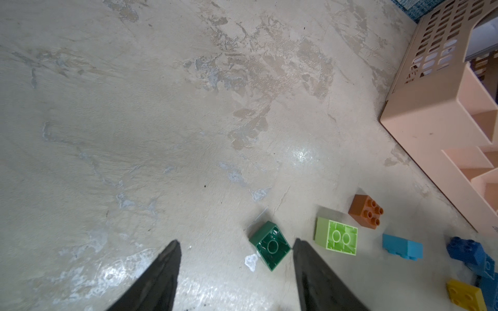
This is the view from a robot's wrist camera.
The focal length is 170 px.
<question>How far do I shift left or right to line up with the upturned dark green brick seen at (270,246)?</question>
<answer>Maybe 3.2 cm to the right.</answer>
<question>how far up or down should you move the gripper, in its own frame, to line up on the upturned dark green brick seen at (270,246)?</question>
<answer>The gripper should go 8.2 cm down.</answer>
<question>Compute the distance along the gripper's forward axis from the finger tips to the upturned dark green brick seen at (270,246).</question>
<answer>About 6.1 cm.</answer>
